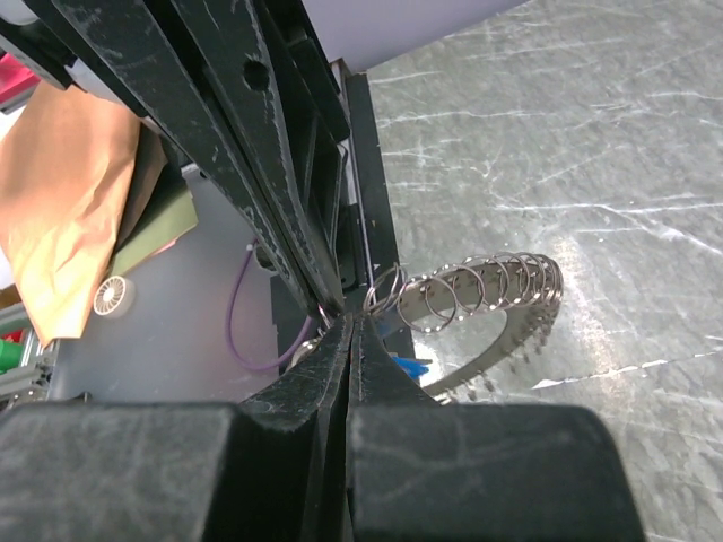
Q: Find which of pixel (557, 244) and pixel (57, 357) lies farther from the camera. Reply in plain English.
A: I think pixel (57, 357).
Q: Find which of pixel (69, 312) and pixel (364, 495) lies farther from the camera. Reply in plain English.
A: I think pixel (69, 312).
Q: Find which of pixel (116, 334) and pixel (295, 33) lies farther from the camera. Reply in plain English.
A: I think pixel (116, 334).
